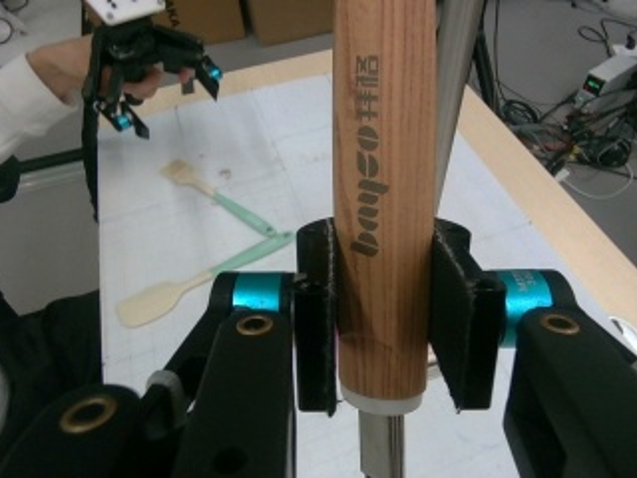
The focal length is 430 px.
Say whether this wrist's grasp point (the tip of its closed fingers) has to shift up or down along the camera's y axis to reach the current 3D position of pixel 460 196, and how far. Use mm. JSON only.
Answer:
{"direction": "up", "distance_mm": 61}

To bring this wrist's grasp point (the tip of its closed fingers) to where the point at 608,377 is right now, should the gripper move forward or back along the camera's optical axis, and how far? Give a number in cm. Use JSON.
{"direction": "back", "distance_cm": 5.7}

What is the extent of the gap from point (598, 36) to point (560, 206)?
1.87 meters

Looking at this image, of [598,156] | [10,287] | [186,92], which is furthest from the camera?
[598,156]

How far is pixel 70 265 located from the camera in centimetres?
128.4

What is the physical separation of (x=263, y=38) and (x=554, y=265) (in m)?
1.79

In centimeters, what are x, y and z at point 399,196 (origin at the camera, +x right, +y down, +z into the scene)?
(1.6, -0.9, 8.6)

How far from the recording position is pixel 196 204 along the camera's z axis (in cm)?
56.5

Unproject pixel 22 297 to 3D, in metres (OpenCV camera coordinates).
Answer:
(-0.824, 0.164, 1.233)

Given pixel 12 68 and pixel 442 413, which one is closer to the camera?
pixel 442 413

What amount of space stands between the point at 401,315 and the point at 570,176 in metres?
1.57

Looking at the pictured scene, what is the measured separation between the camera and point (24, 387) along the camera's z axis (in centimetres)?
53.8

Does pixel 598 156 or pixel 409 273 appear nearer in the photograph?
pixel 409 273

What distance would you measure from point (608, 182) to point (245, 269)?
1.38m

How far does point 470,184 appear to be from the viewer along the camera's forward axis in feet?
1.83

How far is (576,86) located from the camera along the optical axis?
168.8 centimetres

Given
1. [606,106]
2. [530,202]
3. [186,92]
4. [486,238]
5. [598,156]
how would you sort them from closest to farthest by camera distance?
[486,238] → [530,202] → [186,92] → [598,156] → [606,106]

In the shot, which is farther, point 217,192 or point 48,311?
point 48,311

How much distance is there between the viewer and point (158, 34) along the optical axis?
0.48 metres

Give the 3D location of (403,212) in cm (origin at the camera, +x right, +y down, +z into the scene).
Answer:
(1.7, -0.5, 8.6)

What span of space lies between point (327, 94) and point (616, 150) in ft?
4.04

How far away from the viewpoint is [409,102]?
0.268ft

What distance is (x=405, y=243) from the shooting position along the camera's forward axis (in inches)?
3.47

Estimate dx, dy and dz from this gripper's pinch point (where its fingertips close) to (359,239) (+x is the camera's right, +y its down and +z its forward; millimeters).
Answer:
(-5, -6, -23)

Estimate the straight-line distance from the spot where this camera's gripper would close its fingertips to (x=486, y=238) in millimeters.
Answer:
435

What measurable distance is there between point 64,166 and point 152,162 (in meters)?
1.13

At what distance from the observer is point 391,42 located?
0.08 m
